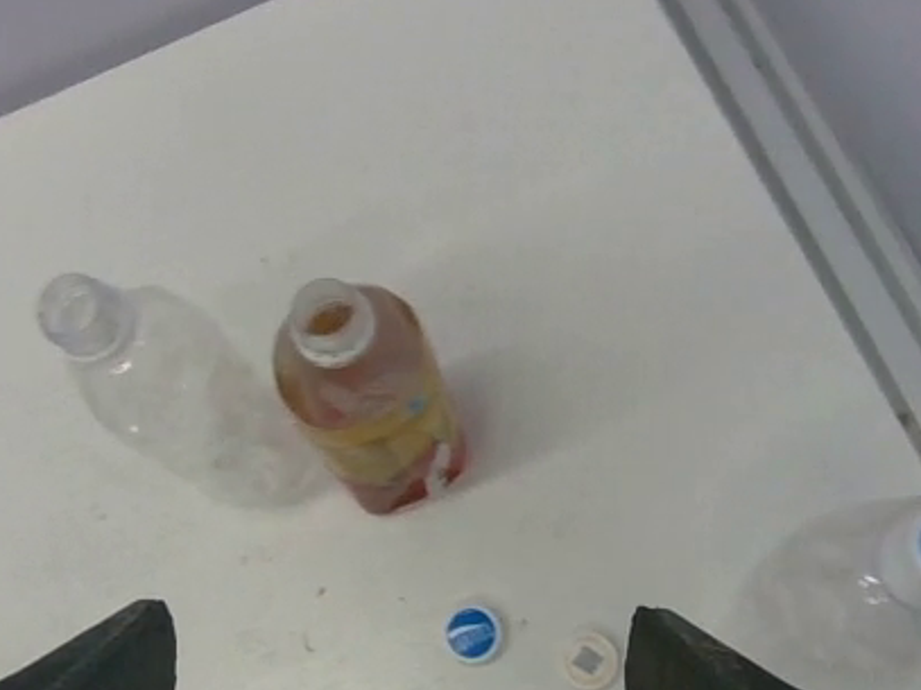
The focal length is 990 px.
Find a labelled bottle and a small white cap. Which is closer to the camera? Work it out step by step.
Labelled bottle: at (360, 381), depth ≈ 37.9 cm
Small white cap: at (594, 663), depth ≈ 49.0 cm
Comparison: 37.9 < 49.0
Closer: labelled bottle
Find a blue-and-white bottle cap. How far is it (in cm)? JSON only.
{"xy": [474, 632], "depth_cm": 49.1}
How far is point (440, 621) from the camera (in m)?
0.508
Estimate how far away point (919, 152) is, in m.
0.521
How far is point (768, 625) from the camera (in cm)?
48.8
